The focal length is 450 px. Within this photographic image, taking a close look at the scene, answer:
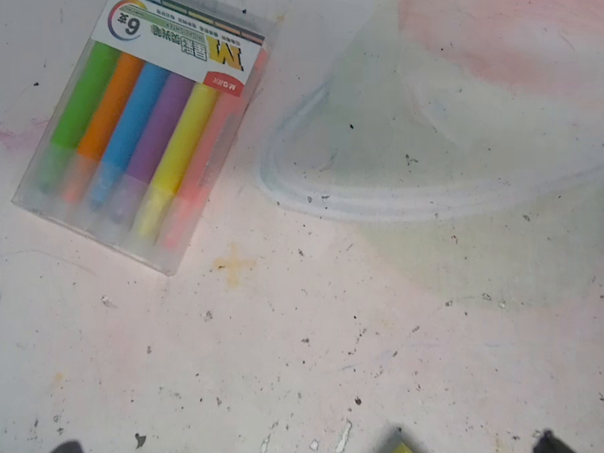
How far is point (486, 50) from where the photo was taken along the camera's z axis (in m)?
0.264

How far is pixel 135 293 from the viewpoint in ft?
0.874

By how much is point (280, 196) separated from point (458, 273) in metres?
0.109

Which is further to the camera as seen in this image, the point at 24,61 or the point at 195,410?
the point at 24,61

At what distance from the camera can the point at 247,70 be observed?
0.253 m

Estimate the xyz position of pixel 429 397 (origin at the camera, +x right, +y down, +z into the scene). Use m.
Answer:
(0.069, 0.085, 0.250)

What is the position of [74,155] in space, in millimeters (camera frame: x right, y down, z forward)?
(-132, -39, 262)

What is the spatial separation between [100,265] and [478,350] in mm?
219

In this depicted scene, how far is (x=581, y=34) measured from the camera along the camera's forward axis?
0.857 ft

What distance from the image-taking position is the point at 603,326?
247 mm

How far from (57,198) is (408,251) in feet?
0.664

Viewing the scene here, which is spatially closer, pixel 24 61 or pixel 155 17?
pixel 155 17

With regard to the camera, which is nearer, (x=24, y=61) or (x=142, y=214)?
(x=142, y=214)

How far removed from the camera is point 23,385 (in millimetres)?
266

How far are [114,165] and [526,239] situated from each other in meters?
0.238

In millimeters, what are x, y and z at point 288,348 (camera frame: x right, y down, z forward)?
(-7, 62, 257)

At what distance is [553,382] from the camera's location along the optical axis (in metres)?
0.247

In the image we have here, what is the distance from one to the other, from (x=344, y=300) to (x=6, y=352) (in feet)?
0.641

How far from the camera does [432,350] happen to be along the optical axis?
252 mm

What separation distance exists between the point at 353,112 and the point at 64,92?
0.171 m

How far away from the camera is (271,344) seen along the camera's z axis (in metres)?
0.258
